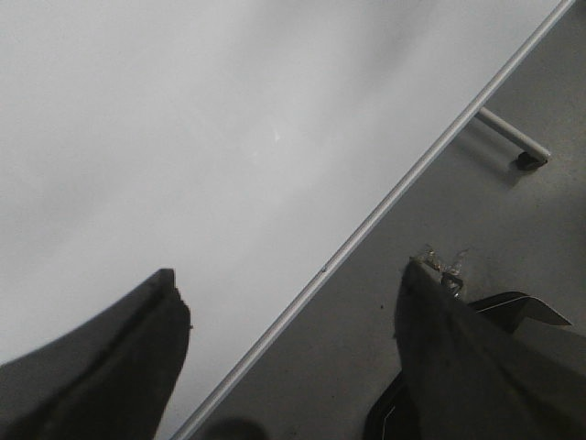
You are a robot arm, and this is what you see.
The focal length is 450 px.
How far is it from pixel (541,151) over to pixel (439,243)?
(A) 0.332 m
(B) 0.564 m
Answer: A
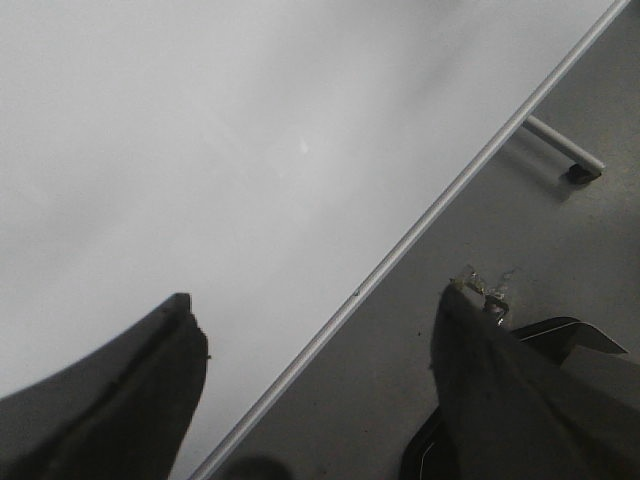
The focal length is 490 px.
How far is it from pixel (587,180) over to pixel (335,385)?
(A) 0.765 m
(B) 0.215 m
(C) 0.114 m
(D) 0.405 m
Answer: A
